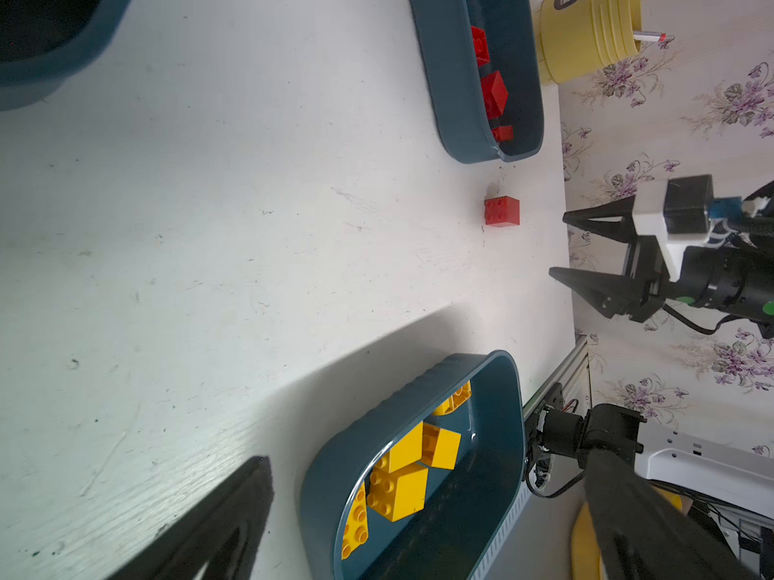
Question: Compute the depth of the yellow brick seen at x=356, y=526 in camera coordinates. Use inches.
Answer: 10.2 inches.

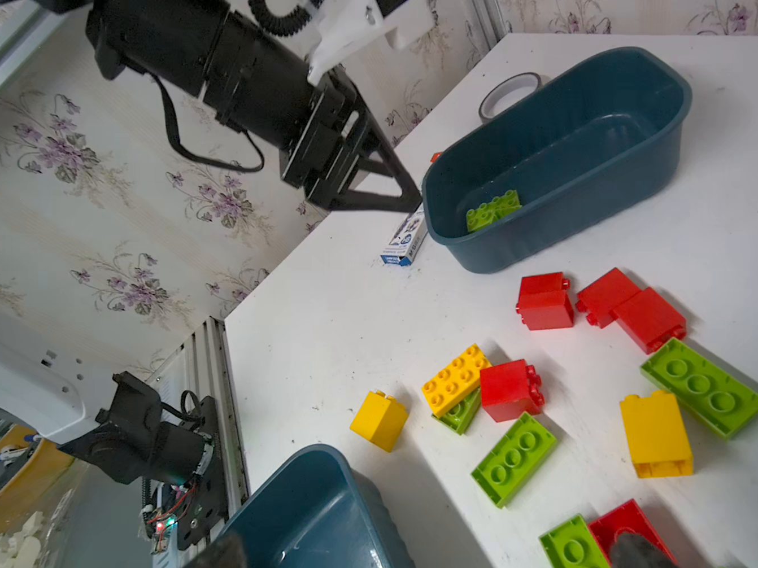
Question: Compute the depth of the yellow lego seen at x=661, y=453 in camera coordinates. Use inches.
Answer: 8.8 inches.

